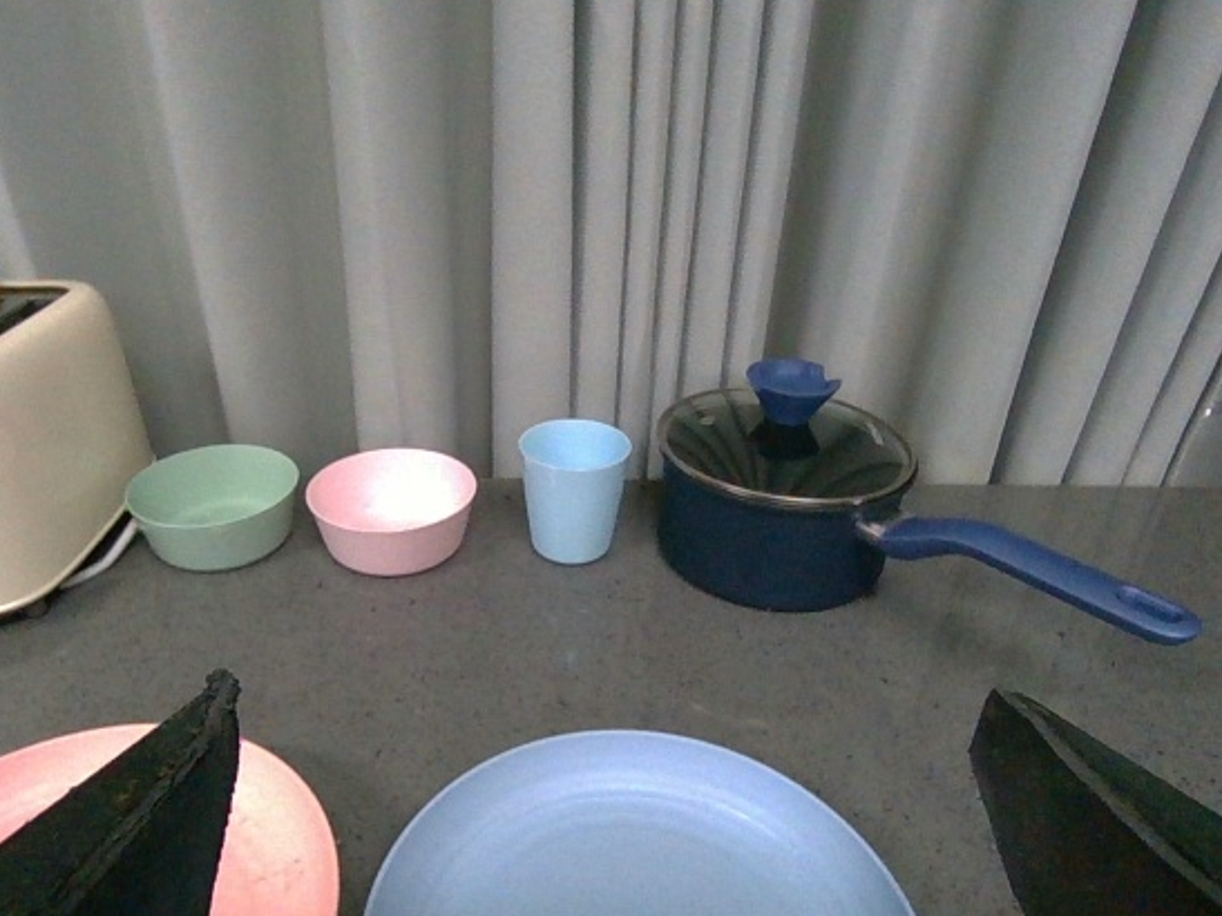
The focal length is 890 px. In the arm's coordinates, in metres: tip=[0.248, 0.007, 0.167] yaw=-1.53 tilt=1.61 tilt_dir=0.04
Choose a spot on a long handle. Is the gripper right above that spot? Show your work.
Long handle: at (1102, 595)
Where the gripper would land: below the image
Offset right in the image ≈ 0.268 m
Offset up in the image ≈ 0.288 m
Image right, in the arm's axes = (cos(yaw), sin(yaw)) = (cos(-1.53), sin(-1.53)) = (0.041, -0.999)
Image up, in the arm's axes = (-sin(yaw), cos(yaw)) = (0.999, 0.041)
Move = offset right · image right + offset up · image up = 0.268 · (0.041, -0.999) + 0.288 · (0.999, 0.041) = (0.299, -0.256) m
New position = tip + move = (0.248, 0.007) + (0.299, -0.256) = (0.547, -0.249) m
Length of the move = √(0.299² + (-0.256)²) = 0.394 m
Lined up (within 0.02 m)? 0.394 ≥ 0.02, so no
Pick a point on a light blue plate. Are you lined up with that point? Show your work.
Light blue plate: at (631, 885)
Where the gripper would land: below the image
Offset right in the image ≈ 0.031 m
Offset up in the image ≈ 0.192 m
Image right, in the arm's axes = (cos(yaw), sin(yaw)) = (cos(-1.53), sin(-1.53)) = (0.041, -0.999)
Image up, in the arm's axes = (-sin(yaw), cos(yaw)) = (0.999, 0.041)
Move = offset right · image right + offset up · image up = 0.031 · (0.041, -0.999) + 0.192 · (0.999, 0.041) = (0.193, -0.023) m
New position = tip + move = (0.248, 0.007) + (0.193, -0.023) = (0.441, -0.016) m
Length of the move = √(0.193² + (-0.023)²) = 0.194 m
Lined up (within 0.02 m)? 0.194 ≥ 0.02, so no
